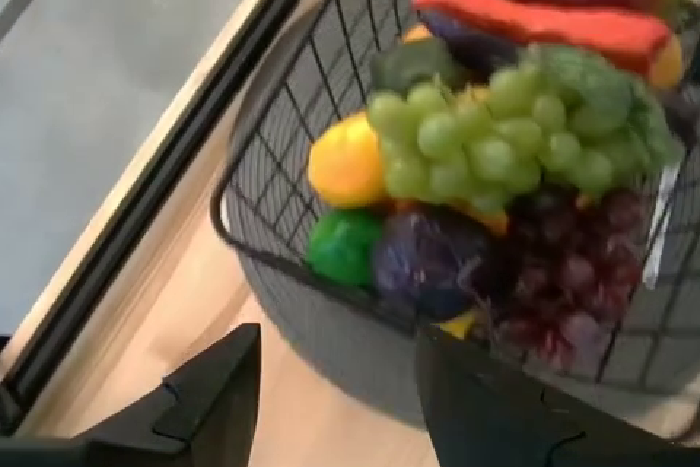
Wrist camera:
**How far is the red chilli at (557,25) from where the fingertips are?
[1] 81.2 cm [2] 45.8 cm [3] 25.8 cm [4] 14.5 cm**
3

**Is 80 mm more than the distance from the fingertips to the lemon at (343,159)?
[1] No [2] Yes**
1

